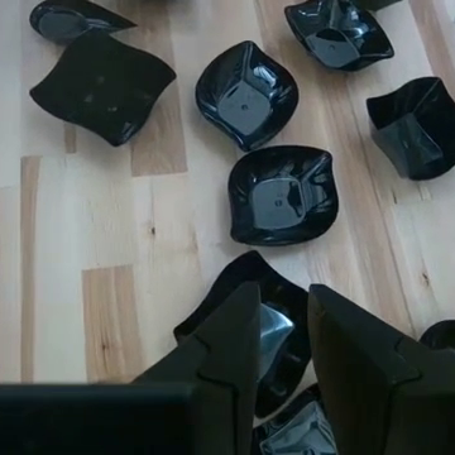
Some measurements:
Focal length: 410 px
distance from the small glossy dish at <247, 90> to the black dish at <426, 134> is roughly seventeen centimetres
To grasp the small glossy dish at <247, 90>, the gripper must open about eight centimetres.
